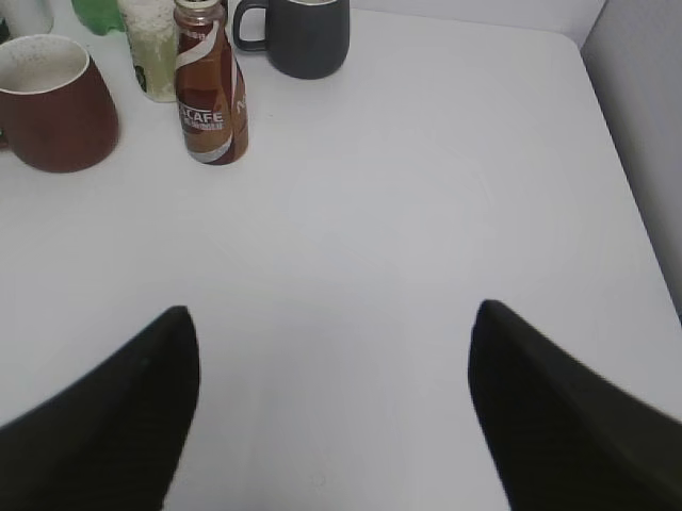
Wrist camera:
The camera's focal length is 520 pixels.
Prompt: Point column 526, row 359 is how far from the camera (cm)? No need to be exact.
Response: Roughly 9 centimetres.

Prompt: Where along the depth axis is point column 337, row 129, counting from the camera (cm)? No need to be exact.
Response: Roughly 51 centimetres.

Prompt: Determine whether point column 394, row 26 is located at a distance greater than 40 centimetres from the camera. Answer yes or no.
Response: Yes.

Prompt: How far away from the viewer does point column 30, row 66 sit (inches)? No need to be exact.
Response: Roughly 17 inches.

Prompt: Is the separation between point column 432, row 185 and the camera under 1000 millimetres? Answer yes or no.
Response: Yes.

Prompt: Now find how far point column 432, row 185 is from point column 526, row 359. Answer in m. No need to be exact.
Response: Roughly 0.39 metres.

